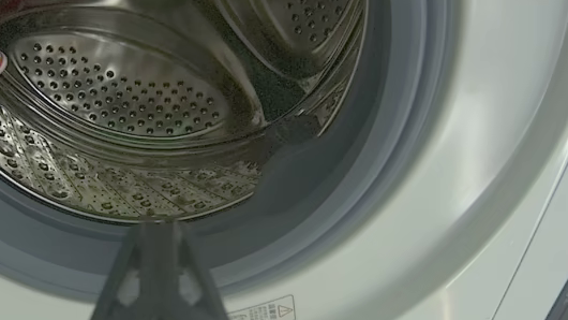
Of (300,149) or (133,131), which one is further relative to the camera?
(133,131)

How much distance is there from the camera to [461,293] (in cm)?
37.5

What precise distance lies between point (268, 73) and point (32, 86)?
0.32m

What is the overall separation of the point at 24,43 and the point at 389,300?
0.55m

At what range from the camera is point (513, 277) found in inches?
14.77

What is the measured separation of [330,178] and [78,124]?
472 millimetres

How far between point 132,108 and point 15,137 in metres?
0.17

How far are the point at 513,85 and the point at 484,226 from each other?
8.8 cm

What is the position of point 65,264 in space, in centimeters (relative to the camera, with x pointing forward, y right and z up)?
(34.9, -15.4, -7.4)

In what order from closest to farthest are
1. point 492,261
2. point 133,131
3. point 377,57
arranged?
1. point 377,57
2. point 492,261
3. point 133,131

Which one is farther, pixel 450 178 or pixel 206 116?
pixel 206 116

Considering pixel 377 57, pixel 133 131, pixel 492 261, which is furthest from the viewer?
pixel 133 131

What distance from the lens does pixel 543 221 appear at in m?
0.36

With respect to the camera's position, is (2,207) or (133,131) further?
(133,131)

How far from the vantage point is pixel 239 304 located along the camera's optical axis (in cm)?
38.2

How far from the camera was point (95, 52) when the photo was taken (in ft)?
2.19

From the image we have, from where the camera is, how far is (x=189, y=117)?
0.74m

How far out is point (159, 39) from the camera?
0.68m

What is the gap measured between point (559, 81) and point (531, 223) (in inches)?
3.49

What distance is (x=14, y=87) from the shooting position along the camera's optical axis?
2.151 ft

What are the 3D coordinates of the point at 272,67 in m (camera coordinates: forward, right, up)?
(0.712, -0.018, 0.119)

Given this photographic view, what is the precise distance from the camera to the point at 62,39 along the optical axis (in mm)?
653

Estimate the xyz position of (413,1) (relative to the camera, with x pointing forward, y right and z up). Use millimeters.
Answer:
(294, 63, 79)
